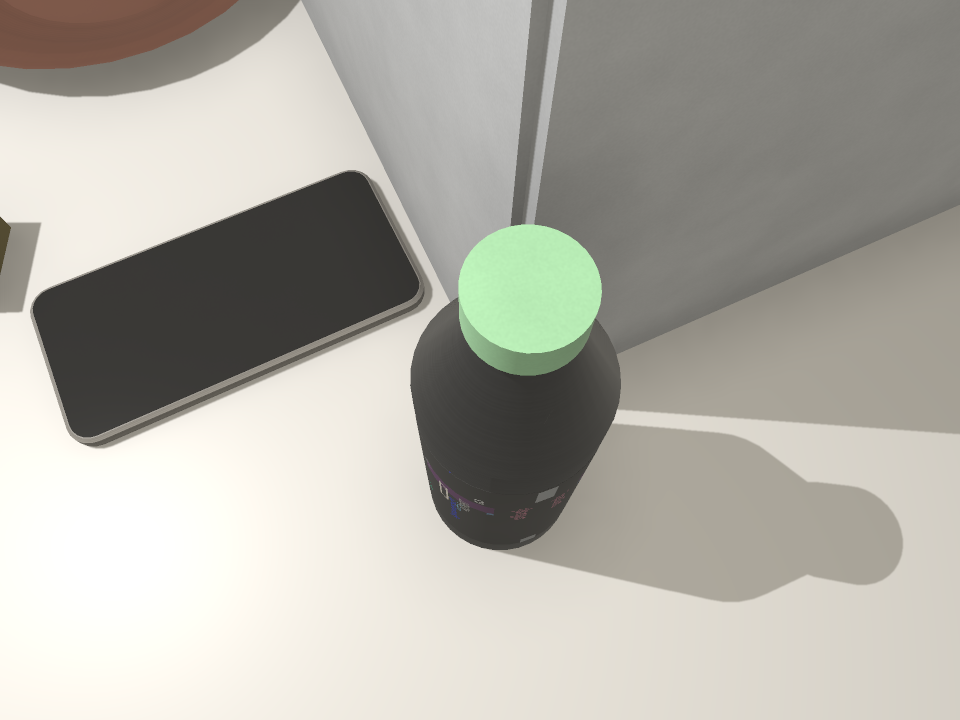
Of pixel [45, 177] and the bottle at [515, 390], the one with the larger depth is pixel [45, 177].
The Euclidean distance from the phone at [222, 306] to the bottle at [515, 390] measures 21 cm.
The z-distance from the camera to the phone at [222, 306] is 35 cm.
